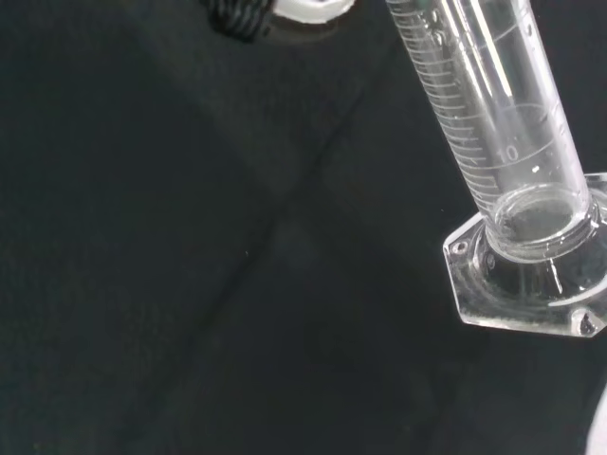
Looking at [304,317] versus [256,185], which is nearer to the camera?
[256,185]

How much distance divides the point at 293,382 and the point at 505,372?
0.780 feet

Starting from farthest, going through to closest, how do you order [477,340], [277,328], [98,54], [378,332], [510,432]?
1. [510,432]
2. [477,340]
3. [378,332]
4. [277,328]
5. [98,54]

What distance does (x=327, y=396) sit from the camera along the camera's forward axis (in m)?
0.35

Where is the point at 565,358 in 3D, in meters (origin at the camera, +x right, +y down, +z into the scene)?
(0.248, 0.125, 0.560)

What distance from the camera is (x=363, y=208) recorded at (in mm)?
360

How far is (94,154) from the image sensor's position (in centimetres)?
24.7

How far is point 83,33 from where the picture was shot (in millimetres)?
239

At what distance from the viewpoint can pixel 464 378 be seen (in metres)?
0.45

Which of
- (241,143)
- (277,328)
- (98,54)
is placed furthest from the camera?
(277,328)

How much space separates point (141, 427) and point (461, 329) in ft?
0.85

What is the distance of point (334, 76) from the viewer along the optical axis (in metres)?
0.33

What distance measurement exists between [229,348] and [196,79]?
13.6 centimetres

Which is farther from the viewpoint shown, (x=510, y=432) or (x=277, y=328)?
(x=510, y=432)

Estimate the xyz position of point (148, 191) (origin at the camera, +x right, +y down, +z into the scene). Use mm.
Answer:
(-72, -17, 264)

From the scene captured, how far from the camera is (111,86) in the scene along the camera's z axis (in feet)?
0.82

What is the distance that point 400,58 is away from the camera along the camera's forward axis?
36.9cm

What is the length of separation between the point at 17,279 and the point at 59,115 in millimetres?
68

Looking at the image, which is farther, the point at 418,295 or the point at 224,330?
the point at 418,295

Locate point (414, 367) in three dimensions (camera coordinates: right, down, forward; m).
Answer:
(0.076, 0.098, 0.407)

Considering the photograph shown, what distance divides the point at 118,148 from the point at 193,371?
0.374ft

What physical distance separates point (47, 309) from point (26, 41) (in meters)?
0.11

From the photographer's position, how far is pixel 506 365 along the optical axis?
491mm
